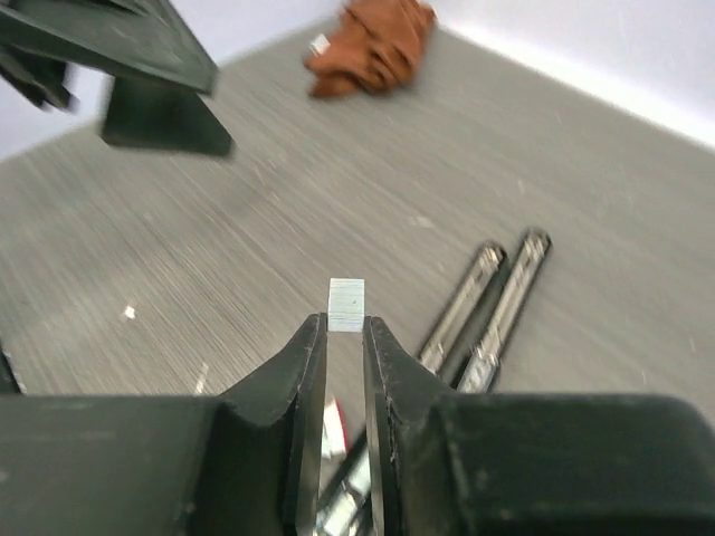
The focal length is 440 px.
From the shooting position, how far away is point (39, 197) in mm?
495

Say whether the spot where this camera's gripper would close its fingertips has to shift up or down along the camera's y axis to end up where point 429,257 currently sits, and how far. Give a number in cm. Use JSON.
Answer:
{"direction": "up", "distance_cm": 3.3}

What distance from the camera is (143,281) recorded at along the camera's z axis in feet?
1.374

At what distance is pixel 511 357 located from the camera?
0.360 metres

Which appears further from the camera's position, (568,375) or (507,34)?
(507,34)

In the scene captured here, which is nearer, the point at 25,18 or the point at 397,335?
the point at 25,18

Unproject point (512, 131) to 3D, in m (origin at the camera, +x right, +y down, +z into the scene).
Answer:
(0.196, -0.173, 0.533)

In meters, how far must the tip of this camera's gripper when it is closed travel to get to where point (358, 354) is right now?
0.222

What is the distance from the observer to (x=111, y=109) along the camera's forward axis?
252 mm

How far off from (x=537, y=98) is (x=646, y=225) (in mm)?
229

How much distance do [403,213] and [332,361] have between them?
18.0 centimetres

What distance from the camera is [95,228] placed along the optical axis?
1.519ft

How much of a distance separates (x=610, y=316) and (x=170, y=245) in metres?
0.420

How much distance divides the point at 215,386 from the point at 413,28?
21.00 inches

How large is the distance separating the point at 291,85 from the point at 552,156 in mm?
358

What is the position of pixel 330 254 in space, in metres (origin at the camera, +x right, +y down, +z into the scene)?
(-0.021, -0.019, 0.431)

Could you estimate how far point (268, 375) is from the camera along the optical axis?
0.093m

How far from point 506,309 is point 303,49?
526mm

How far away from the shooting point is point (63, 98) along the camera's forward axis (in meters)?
0.220

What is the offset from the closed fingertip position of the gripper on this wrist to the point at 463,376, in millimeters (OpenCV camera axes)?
(84, 58, 173)

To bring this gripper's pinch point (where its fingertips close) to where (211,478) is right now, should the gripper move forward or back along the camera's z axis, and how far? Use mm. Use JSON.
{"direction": "back", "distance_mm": 112}

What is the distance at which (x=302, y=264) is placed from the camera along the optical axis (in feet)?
1.392

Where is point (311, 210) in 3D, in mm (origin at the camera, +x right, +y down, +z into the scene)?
(-43, -66, 467)

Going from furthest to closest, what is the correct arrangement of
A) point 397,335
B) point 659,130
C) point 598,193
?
point 659,130, point 598,193, point 397,335

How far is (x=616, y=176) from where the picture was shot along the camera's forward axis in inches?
18.89

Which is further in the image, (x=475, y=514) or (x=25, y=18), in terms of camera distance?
(x=25, y=18)

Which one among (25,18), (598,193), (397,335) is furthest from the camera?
(598,193)
